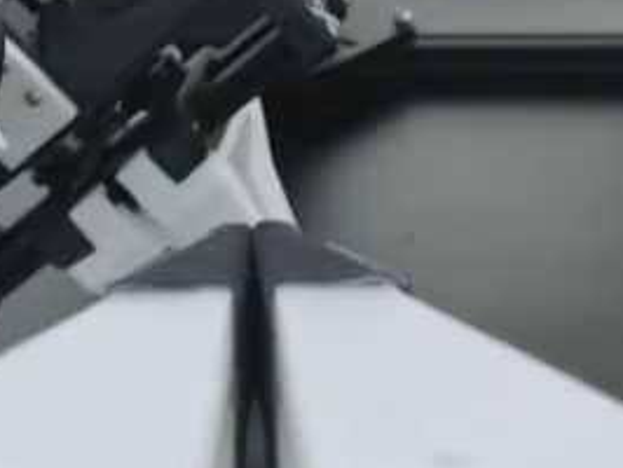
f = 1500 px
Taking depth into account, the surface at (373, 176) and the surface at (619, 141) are 12.2 centimeters apart.
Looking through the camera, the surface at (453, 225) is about 65.1 centimeters away.
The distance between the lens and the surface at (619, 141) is 71.2 centimeters.
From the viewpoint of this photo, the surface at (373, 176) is 68.4 centimeters away.
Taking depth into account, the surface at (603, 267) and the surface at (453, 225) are 6.7 centimeters apart.
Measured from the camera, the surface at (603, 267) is 62.4 centimeters away.
